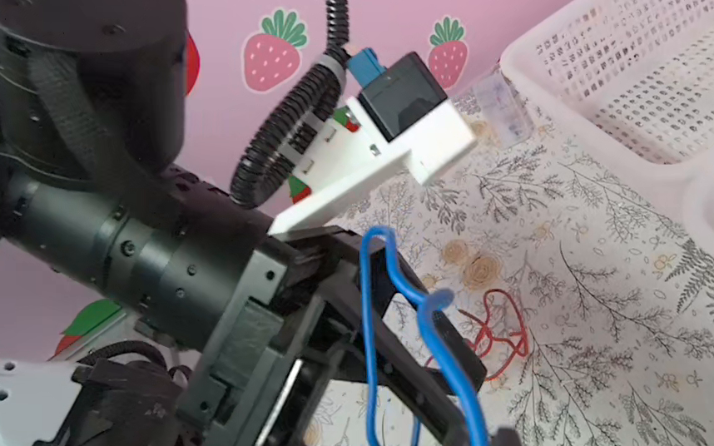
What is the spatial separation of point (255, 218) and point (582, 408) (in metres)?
0.28

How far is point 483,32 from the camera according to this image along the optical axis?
76.2 centimetres

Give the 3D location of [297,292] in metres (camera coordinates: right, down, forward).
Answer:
(-0.019, 0.022, 0.223)

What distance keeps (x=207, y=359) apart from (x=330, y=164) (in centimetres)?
8.0

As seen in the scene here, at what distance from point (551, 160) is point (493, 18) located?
0.29 meters

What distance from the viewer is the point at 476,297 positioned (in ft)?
1.66

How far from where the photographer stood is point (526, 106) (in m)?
0.64

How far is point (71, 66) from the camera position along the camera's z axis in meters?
0.19

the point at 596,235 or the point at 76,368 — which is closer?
the point at 76,368

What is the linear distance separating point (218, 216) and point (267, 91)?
0.48 metres

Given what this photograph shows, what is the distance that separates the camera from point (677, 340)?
384mm

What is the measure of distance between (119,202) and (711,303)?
0.39 m

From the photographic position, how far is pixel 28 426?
406 millimetres

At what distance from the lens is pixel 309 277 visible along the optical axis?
0.23 meters

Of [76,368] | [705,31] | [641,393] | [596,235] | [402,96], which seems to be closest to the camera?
[402,96]

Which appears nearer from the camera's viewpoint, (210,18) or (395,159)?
(395,159)

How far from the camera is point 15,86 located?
19.9cm

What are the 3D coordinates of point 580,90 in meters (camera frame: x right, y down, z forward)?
(0.245, -0.136, 0.568)

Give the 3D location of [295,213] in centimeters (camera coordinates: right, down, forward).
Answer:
(-2.1, -0.5, 22.6)

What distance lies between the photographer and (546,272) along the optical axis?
1.579ft

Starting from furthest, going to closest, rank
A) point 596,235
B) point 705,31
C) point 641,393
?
point 705,31 > point 596,235 > point 641,393

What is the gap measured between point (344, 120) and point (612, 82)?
0.44 meters

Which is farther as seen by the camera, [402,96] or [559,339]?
[559,339]
